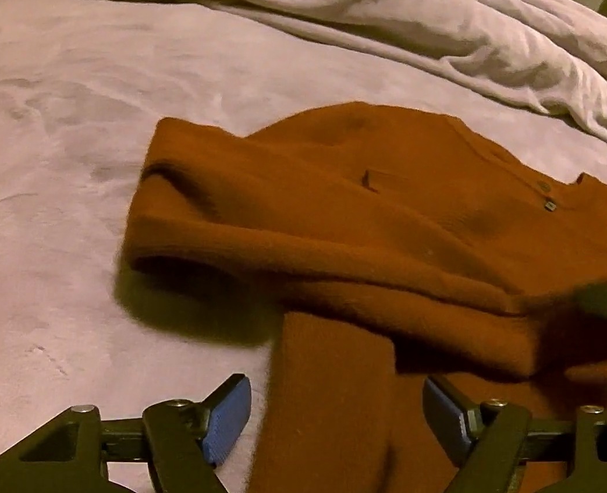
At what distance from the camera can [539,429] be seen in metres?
0.081

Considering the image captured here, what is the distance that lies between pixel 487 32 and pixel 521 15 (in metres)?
0.164

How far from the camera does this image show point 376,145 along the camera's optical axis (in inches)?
12.67

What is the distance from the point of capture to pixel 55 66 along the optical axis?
329mm

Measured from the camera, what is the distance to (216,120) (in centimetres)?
33.0

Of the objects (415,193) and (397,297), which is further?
(415,193)

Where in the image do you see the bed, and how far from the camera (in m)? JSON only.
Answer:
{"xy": [13, 137], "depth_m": 0.254}

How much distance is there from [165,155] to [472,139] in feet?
0.958

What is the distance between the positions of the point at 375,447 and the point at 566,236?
0.275 meters

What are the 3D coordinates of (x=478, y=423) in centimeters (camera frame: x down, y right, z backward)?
(4.2, 4.1, -9.1)

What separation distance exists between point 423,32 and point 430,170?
31.3 cm

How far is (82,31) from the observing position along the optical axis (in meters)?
0.395

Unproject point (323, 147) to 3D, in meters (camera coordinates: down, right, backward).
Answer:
(-0.071, 0.014, -0.307)

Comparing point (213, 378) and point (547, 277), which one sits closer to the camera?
point (213, 378)

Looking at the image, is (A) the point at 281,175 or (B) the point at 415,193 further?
(B) the point at 415,193

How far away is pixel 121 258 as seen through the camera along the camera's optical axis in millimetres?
211

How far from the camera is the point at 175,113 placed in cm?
32.0

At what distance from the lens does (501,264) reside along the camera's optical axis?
0.256 m
